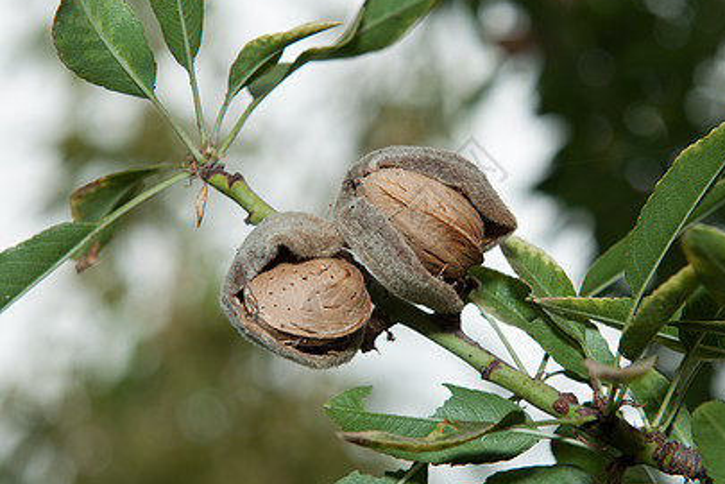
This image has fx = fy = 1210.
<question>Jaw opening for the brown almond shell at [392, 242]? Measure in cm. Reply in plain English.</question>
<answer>I'd put it at 3.2 cm.</answer>
